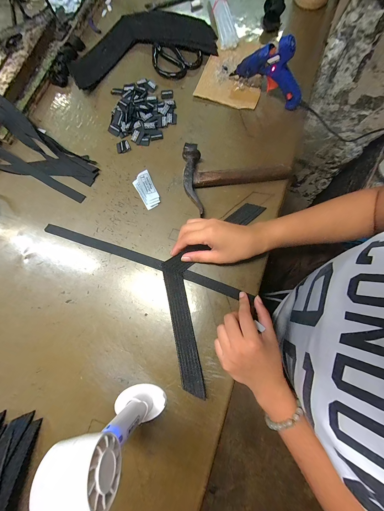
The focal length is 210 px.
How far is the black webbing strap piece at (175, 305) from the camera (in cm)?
33.2
